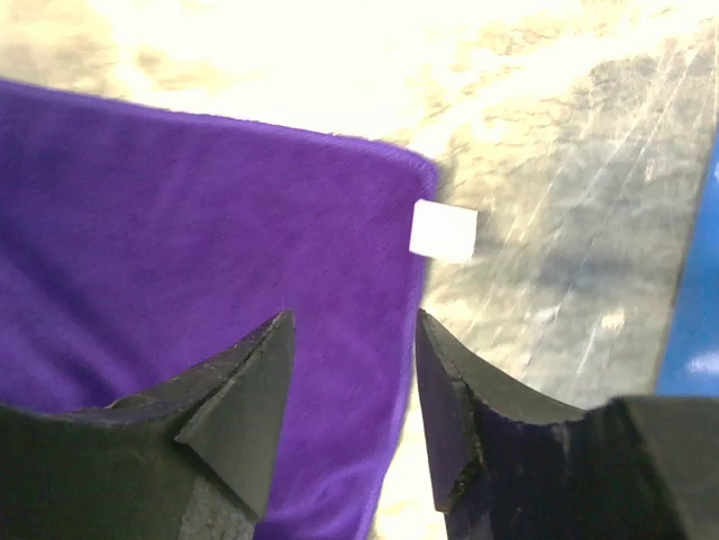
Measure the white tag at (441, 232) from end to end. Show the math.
Actual size ≈ 3.2 cm
Endpoints: (411, 226), (475, 239)
Size in the image = √((475 - 411)² + (239 - 226)²) = 65 px
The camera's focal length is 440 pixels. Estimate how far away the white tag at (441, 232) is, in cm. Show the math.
Depth = focal length × actual size / size in the image = 440 × 3.2 / 65 = 21.7 cm
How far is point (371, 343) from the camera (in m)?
0.24
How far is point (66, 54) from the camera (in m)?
0.22
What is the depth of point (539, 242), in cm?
21.7
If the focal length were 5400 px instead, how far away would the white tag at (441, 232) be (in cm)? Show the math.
Depth = focal length × actual size / size in the image = 5400 × 3.2 / 65 = 265.8 cm
